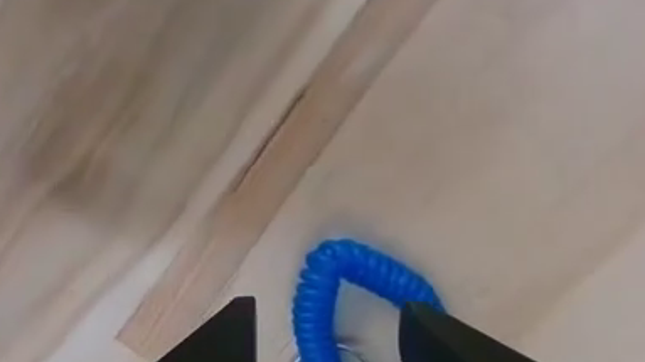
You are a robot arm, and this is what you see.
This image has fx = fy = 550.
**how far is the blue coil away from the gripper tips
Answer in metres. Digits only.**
0.03

